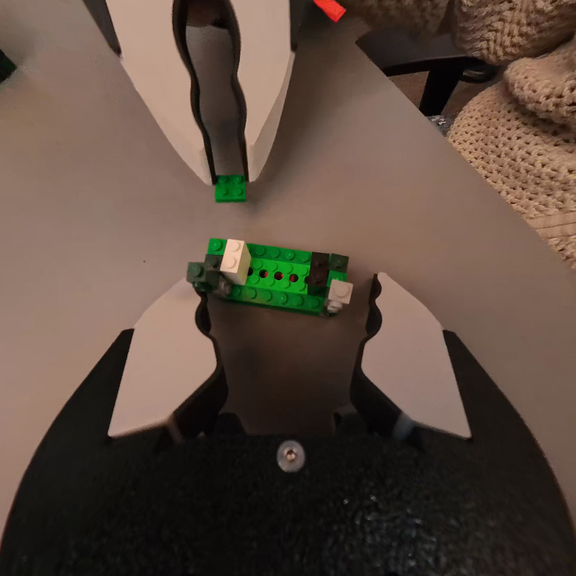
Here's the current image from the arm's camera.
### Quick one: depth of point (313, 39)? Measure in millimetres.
About 192 millimetres.

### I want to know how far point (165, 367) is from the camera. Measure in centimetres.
About 7.2 centimetres.

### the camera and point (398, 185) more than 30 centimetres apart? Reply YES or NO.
NO.

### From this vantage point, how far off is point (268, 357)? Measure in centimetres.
About 13.3 centimetres.

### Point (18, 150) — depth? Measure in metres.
About 0.170 metres.

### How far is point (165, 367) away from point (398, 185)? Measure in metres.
About 0.166 metres.

